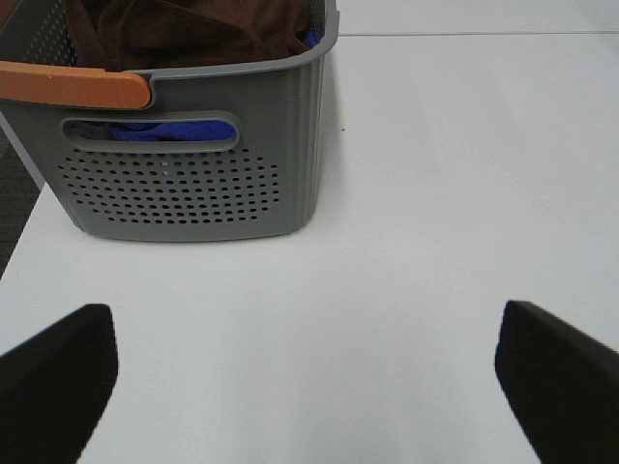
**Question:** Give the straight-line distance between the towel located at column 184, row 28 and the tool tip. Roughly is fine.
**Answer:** 41 centimeters.

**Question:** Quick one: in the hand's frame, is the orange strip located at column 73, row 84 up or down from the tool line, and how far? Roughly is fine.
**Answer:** Up by 4 centimeters.

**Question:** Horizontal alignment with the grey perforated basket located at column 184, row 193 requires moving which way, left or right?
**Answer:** Left.

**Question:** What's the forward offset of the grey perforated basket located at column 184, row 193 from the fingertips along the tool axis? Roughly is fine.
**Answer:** 27 centimeters.

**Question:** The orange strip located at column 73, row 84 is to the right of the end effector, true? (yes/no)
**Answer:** No.

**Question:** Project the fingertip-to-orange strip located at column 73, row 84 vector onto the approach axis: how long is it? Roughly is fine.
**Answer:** 20 centimeters.

